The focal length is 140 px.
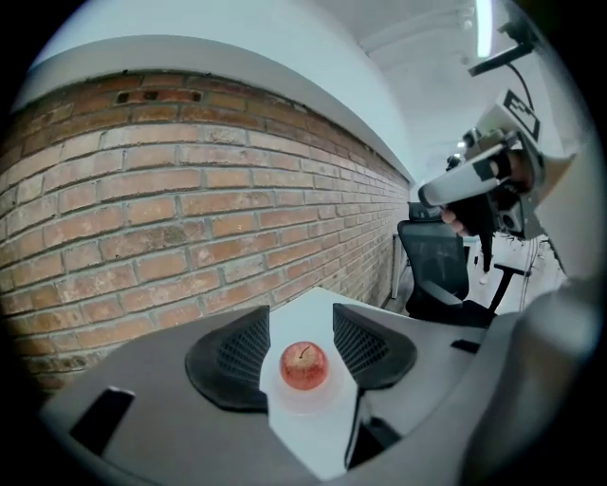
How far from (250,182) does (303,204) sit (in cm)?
18.9

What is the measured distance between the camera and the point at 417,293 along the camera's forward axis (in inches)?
25.57

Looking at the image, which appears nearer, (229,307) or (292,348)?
(292,348)

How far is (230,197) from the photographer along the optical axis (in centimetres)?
31.8

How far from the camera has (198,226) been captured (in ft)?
0.898

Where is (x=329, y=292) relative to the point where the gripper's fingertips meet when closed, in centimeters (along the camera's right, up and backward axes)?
(8.7, -13.1, -36.9)

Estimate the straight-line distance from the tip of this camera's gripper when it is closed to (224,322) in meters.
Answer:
0.067

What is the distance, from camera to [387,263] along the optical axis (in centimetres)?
120.0

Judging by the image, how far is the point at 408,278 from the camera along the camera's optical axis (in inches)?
69.12

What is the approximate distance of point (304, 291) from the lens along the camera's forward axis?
19.69 inches

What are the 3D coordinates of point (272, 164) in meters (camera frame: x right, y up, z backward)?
(-0.087, 0.223, -0.388)

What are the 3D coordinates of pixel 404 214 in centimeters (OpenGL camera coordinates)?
(143.8, 35.8, -175.0)

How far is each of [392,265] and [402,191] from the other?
42.48 inches

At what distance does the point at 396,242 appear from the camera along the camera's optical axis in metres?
1.281

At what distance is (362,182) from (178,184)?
85.5cm

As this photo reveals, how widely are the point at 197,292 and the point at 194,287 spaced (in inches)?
0.59

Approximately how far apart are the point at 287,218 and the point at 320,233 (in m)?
0.157

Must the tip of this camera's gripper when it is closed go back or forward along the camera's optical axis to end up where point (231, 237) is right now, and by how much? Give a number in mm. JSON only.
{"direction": "forward", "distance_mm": 216}

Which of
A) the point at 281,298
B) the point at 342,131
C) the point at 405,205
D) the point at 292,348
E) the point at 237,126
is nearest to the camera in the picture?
the point at 292,348

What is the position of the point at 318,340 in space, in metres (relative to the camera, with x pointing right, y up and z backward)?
(0.036, -0.231, -0.290)

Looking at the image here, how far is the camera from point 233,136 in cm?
30.1

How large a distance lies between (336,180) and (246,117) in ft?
1.395

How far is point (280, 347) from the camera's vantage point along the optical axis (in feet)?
0.906

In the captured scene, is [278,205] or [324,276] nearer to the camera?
[278,205]

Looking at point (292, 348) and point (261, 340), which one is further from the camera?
point (292, 348)

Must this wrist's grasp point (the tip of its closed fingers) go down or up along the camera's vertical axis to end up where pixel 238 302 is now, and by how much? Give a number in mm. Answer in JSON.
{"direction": "down", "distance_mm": 110}

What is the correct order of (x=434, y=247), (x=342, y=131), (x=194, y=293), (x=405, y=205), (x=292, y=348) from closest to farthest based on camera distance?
(x=292, y=348), (x=194, y=293), (x=342, y=131), (x=434, y=247), (x=405, y=205)
